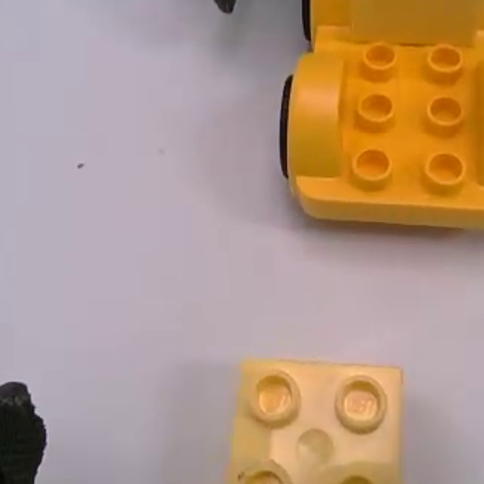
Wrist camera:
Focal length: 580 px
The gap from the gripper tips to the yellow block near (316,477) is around 1.5 centimetres.
